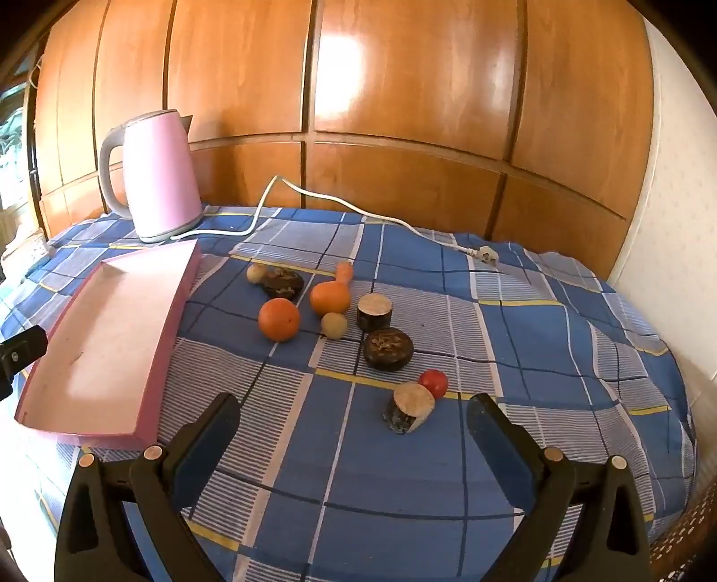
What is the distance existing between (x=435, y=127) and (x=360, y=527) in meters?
0.55

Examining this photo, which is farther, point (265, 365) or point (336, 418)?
point (265, 365)

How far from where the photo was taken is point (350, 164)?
0.46 meters

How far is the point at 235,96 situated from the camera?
392 millimetres

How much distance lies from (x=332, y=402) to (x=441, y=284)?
0.23 m

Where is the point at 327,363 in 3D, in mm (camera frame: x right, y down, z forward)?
(-21, 44, 233)

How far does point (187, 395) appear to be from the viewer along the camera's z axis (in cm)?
18.5

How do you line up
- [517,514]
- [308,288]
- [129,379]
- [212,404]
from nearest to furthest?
[212,404] < [517,514] < [129,379] < [308,288]

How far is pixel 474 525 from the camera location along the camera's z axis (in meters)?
0.12

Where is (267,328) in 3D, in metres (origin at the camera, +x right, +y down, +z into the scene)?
(-0.074, 0.014, 0.232)

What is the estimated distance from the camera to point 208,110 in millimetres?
410

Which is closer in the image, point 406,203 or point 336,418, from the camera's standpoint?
point 336,418

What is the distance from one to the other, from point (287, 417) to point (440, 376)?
121 millimetres

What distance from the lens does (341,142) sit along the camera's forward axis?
1.461 feet

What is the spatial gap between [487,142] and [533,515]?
0.54 m

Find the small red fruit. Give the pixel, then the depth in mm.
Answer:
(434, 382), 201 mm

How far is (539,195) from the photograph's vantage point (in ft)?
1.37

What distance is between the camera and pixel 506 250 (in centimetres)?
46.6
